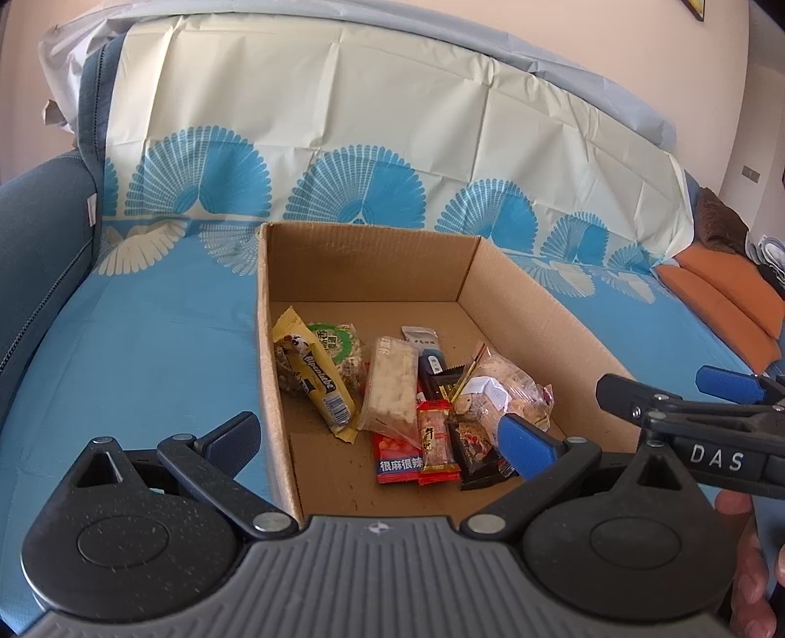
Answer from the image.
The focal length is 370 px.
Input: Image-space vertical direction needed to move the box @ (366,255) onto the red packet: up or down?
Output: down
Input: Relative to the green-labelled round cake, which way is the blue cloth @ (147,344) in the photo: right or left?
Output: left
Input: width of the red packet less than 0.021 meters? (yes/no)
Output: no
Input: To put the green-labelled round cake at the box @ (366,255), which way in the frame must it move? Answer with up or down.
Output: up
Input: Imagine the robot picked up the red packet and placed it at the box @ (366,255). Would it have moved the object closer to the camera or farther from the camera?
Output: farther
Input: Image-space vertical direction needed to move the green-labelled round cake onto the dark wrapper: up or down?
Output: down
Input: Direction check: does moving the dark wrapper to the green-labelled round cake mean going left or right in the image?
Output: left
